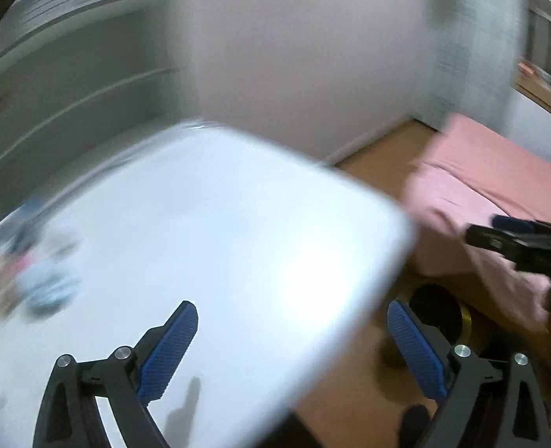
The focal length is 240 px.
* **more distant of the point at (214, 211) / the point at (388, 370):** The point at (388, 370).
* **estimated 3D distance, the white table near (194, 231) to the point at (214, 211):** 3 cm.
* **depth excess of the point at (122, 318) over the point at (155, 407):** 5 cm.
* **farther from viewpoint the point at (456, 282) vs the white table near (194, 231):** The point at (456, 282).
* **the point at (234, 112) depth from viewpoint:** 74 cm.
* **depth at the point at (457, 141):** 102 cm.
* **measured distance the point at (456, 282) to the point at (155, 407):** 87 cm.
